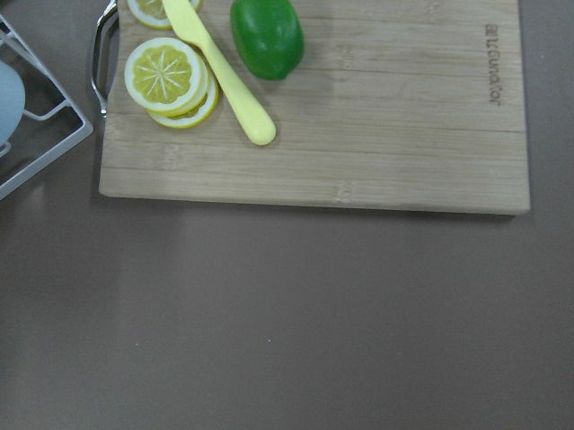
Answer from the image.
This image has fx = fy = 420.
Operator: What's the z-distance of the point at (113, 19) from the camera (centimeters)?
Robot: 35.6 cm
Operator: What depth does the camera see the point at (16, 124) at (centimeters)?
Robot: 25.7 cm
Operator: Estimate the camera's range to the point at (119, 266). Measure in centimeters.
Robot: 32.6 cm
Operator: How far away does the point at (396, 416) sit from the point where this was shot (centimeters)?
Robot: 31.1 cm
